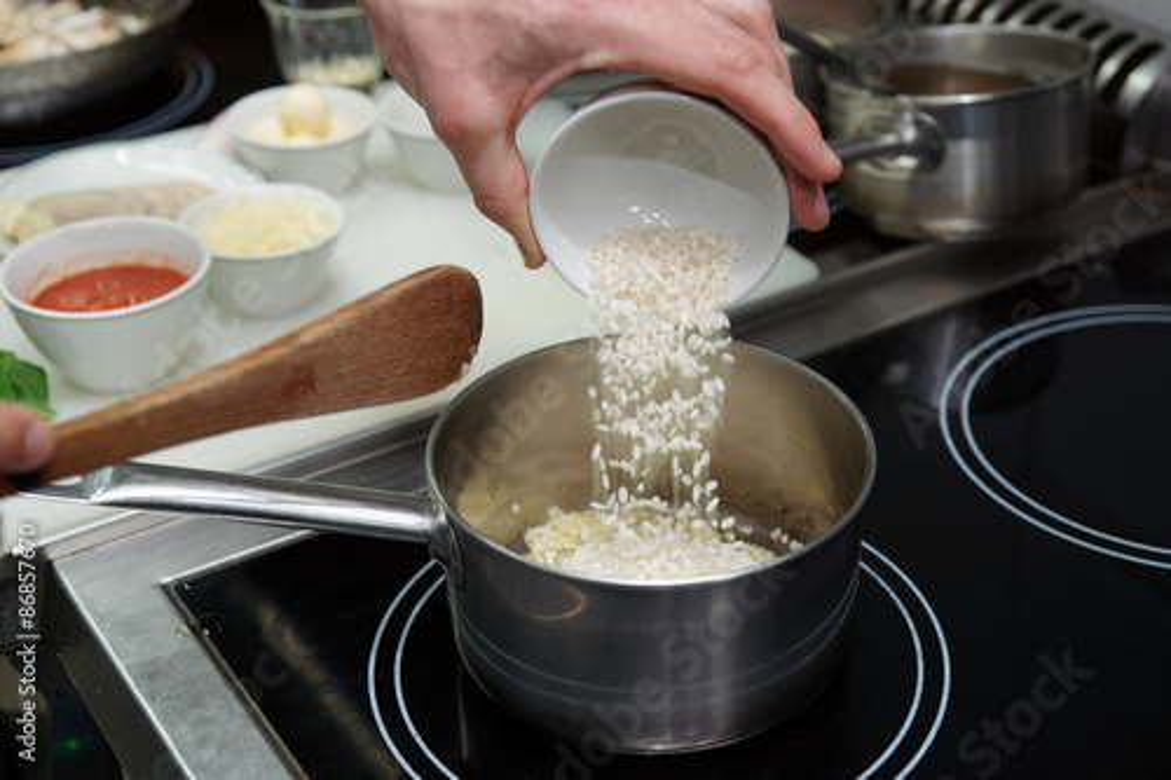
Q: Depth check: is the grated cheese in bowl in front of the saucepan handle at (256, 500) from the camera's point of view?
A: no
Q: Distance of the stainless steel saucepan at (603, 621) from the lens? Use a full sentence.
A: Measured from the camera, the stainless steel saucepan at (603, 621) is 75.2 cm away.
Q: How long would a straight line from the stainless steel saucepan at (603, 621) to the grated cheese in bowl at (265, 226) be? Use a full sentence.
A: The straight-line distance between the stainless steel saucepan at (603, 621) and the grated cheese in bowl at (265, 226) is 39.7 cm.
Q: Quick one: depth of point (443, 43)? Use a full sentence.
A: Along the camera's viewing axis, point (443, 43) is 82.7 cm out.
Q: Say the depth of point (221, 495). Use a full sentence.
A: The camera sees point (221, 495) at a depth of 78.1 cm.
